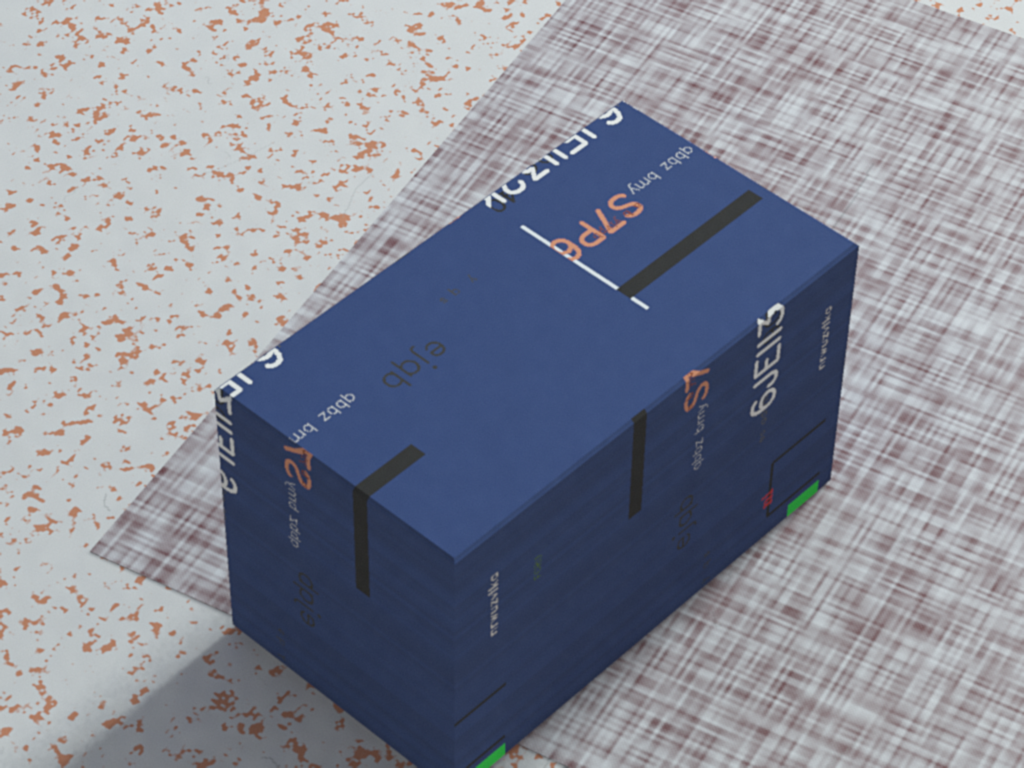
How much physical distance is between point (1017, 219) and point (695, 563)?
0.147 m

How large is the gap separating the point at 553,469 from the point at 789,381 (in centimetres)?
7.6

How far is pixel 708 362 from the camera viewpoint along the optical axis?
64.6 cm

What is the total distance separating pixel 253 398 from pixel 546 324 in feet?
0.203

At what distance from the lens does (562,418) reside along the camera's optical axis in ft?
2.081

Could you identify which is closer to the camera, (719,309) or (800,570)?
(719,309)

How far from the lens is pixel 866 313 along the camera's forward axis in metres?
0.761

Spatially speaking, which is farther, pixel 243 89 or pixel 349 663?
pixel 243 89

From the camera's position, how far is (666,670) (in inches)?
26.98

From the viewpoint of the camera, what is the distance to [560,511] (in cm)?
63.0

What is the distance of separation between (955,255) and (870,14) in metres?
0.091

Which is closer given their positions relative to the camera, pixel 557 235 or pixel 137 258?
pixel 557 235

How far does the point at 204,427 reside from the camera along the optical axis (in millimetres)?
733

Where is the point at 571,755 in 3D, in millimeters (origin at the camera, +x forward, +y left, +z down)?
(669, -12, 77)

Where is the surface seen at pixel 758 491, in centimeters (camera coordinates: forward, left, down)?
(69.6, -5.3, 2.3)

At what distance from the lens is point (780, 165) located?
79.7cm

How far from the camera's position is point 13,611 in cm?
69.5
